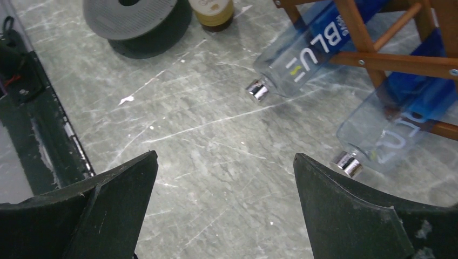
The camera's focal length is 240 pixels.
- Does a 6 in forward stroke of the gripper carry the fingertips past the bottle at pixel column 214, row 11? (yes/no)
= No
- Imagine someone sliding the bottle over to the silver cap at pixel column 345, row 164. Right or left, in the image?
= right
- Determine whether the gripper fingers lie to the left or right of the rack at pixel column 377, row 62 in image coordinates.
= left
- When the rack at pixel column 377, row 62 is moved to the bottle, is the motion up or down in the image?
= up
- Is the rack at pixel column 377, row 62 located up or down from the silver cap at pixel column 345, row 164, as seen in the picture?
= up
